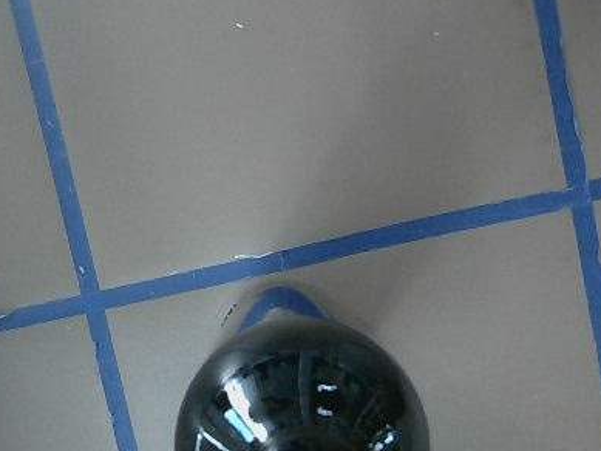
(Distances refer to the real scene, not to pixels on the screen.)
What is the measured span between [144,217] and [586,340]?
221 millimetres

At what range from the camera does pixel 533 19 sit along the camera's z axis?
0.34m

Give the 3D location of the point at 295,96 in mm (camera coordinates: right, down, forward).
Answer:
(-2, -61, 346)

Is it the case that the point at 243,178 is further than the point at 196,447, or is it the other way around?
the point at 243,178

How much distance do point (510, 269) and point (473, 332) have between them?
0.114 ft

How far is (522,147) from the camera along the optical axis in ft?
1.12

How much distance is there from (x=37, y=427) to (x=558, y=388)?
10.33 inches

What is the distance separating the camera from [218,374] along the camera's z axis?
0.667ft

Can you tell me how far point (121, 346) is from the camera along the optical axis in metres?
0.35

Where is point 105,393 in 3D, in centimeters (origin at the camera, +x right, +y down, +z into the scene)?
(-10.0, 8.6, 35.7)

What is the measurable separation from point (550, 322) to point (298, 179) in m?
0.14

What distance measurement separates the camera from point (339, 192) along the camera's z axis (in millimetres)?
347

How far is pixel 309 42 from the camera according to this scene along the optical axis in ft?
1.13

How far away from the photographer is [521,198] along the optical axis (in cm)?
34.3

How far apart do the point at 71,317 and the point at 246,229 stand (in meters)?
0.10

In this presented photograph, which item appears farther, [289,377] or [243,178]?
[243,178]

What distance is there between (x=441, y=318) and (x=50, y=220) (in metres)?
0.20

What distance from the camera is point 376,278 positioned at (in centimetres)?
34.8

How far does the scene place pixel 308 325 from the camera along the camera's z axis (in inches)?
8.32

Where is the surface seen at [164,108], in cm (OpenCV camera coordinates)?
(-6.6, -5.7, 34.9)

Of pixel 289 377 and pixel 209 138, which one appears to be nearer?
pixel 289 377
